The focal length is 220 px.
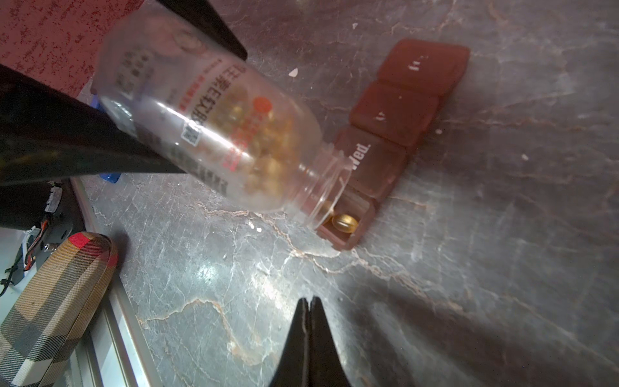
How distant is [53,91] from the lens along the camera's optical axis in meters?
0.084

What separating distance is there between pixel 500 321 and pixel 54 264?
315mm

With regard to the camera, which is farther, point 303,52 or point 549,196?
point 303,52

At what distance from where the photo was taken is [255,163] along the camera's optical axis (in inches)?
2.96

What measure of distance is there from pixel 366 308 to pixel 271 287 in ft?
0.191

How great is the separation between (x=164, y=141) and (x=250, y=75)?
0.038m

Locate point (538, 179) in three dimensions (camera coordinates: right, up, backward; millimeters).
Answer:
(105, 4, -98)

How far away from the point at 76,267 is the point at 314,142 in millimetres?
237

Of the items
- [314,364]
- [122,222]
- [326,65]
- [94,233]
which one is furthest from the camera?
[122,222]

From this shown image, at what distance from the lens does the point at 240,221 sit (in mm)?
164

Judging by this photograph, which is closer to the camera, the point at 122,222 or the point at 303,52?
the point at 303,52

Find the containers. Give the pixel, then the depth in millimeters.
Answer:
(401, 110), 112 millimeters

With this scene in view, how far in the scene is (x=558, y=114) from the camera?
103 mm

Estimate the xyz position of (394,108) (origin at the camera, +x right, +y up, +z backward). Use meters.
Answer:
(0.046, 0.039, -0.114)

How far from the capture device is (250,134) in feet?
0.239

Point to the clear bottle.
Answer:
[214,134]

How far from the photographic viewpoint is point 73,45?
1.494 ft

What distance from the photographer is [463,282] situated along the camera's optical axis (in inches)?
3.88

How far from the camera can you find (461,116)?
0.397ft
